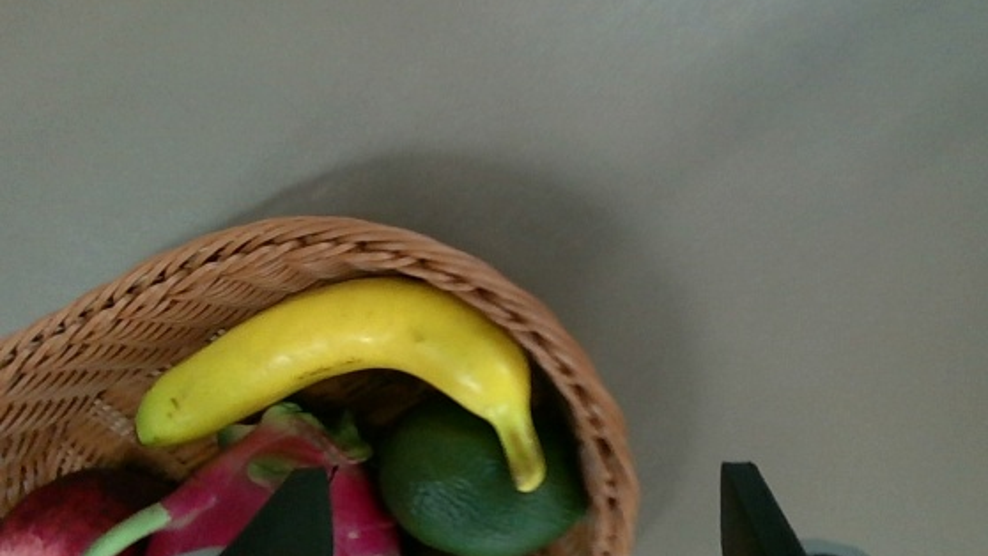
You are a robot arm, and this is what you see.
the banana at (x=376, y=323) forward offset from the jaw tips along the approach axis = 114 mm
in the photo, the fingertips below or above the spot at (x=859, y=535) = above
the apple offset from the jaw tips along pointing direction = 116 mm
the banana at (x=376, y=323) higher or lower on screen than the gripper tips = higher
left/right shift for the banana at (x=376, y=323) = left by 66 mm
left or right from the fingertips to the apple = left
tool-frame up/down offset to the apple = down by 75 mm
